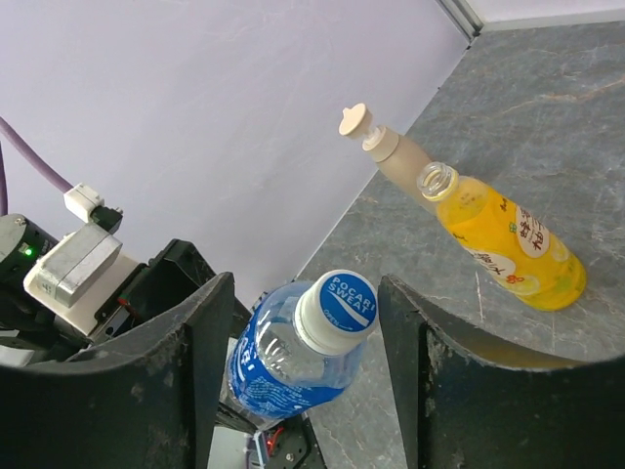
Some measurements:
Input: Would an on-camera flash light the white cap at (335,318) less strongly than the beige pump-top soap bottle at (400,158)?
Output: no
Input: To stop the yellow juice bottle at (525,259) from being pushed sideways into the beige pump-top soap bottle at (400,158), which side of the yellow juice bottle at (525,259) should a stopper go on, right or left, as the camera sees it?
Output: left
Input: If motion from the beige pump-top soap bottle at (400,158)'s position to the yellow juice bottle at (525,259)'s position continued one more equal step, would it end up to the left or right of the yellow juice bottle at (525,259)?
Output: right
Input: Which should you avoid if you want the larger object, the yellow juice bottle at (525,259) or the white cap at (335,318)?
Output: the white cap
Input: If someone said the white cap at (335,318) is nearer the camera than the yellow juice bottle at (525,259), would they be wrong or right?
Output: right
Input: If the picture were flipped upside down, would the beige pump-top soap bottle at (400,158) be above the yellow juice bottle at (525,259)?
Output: no
